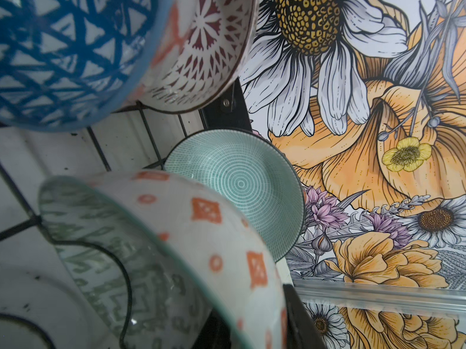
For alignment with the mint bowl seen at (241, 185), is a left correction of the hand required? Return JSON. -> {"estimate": true}
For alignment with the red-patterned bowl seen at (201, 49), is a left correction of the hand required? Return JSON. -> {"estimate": true}
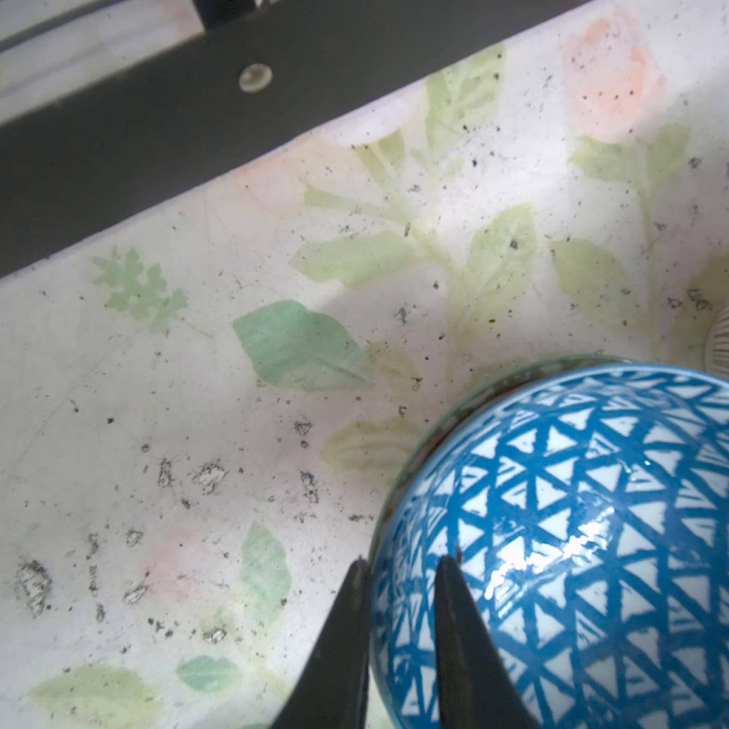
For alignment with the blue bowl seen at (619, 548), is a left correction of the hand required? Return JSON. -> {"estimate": false}
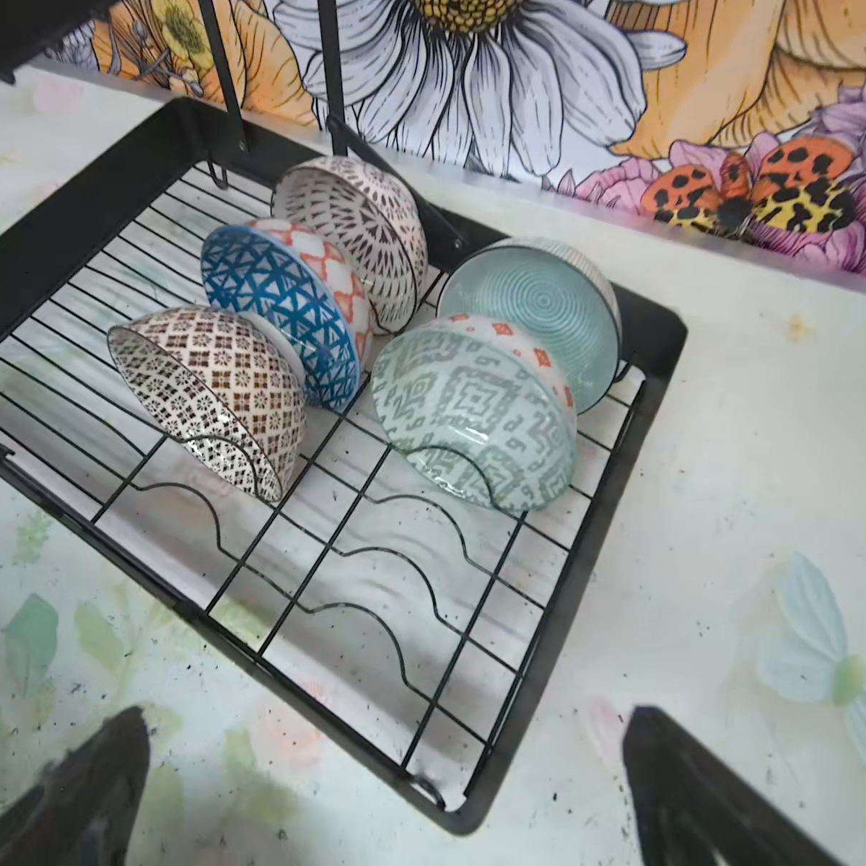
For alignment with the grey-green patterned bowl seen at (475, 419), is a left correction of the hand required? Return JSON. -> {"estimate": false}
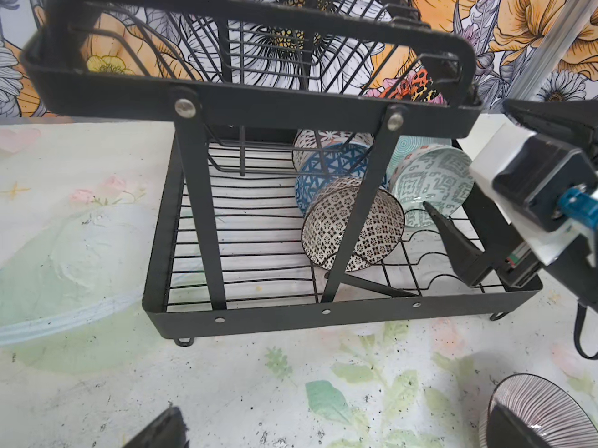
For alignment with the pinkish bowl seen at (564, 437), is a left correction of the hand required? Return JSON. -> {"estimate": false}
